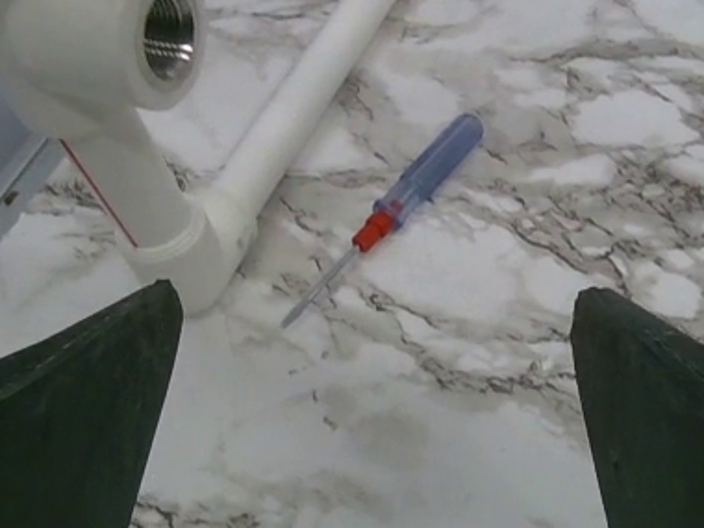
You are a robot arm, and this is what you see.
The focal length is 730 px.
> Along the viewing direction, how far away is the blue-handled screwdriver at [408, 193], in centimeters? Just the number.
31.5
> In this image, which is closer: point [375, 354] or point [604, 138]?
point [375, 354]
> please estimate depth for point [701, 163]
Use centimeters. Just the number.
31.7
